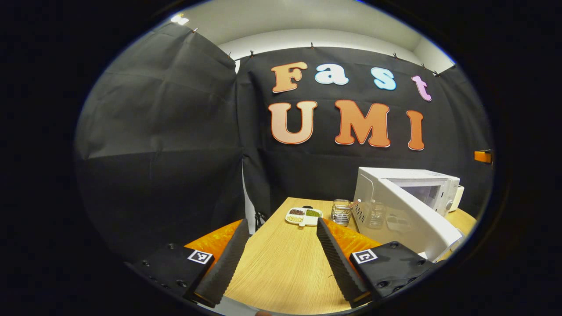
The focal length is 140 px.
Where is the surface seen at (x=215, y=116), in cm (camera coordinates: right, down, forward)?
(-41.0, -31.3, 77.2)

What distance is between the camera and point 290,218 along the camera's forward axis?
1.802 ft

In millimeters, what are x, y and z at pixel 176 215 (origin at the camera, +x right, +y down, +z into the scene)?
(-483, 290, 472)

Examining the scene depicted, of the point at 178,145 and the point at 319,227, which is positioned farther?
the point at 178,145

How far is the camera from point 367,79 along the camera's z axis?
0.693m

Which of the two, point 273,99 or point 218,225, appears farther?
point 273,99

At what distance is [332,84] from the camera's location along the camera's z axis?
0.786 metres

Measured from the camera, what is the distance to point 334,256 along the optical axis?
77 mm

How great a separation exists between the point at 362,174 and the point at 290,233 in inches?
15.64

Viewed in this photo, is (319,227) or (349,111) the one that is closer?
(319,227)

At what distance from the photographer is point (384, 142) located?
0.695m

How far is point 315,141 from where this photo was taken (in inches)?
33.44

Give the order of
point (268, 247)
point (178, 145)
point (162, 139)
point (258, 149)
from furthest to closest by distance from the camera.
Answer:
point (258, 149) → point (178, 145) → point (162, 139) → point (268, 247)

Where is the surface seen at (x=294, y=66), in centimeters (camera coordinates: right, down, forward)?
(10.7, -81.7, 85.7)

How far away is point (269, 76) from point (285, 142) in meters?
0.630

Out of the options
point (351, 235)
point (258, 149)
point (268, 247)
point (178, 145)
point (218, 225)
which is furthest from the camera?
point (258, 149)

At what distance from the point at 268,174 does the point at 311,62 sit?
106.9cm

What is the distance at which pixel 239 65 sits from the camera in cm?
99.6

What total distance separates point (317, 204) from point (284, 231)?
34.3 cm

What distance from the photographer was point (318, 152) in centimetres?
84.9

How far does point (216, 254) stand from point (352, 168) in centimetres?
86.3

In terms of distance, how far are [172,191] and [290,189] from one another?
2.475ft

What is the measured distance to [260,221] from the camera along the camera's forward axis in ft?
3.698
